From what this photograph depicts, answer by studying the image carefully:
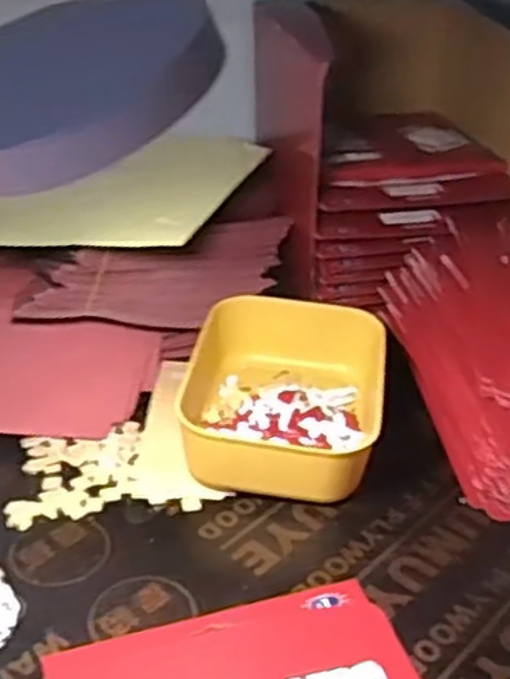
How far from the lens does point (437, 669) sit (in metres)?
0.492

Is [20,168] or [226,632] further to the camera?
[226,632]

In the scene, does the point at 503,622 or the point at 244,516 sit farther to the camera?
the point at 244,516

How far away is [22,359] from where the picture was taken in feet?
2.333

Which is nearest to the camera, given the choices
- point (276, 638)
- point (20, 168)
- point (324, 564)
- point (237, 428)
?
point (20, 168)

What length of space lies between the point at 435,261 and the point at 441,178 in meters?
0.114

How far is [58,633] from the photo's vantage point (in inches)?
20.28

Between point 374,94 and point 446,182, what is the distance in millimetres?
181

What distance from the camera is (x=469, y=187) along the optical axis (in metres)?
0.806

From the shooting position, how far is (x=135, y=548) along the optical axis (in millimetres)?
575

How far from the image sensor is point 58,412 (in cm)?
68.2

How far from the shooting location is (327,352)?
0.733 metres

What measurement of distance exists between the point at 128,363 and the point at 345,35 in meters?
0.407

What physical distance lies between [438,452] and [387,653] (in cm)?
20.8

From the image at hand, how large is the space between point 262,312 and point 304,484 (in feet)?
0.621

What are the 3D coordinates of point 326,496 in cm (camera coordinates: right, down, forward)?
(4.9, 10.8, 59.8)

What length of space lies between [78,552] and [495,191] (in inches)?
18.85

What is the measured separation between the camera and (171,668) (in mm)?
481

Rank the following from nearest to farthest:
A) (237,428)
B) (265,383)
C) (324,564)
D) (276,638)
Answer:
(276,638) → (324,564) → (237,428) → (265,383)

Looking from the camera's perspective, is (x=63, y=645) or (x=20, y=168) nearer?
(x=20, y=168)

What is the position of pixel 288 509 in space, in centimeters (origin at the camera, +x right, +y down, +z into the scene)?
(2.4, 11.8, 60.6)

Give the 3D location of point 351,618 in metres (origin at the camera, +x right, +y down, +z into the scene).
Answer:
(0.057, 0.166, 0.513)

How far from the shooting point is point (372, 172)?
2.836ft
